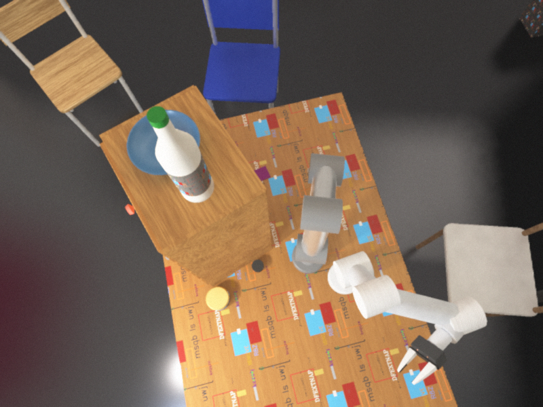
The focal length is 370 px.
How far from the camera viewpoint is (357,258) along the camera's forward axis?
46.77 inches

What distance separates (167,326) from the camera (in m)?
2.24

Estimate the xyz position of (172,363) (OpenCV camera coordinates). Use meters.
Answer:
(-0.580, 0.932, 2.174)

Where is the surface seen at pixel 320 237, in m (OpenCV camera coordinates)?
(0.141, 0.098, 1.071)

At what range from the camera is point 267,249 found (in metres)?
1.40

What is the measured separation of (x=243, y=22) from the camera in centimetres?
216.6

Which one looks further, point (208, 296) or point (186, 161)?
point (208, 296)

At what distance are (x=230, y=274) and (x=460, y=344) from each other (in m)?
1.58

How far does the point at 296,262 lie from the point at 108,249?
60.49 inches

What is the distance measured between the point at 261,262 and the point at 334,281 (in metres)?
0.28

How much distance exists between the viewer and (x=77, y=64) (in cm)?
232.1

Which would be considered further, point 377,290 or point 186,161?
point 377,290

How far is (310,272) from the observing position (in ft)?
4.50

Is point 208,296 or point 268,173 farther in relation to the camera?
point 268,173

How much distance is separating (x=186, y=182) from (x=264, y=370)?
0.85m

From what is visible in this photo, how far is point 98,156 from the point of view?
2624 mm

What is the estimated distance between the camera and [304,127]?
160.7 centimetres
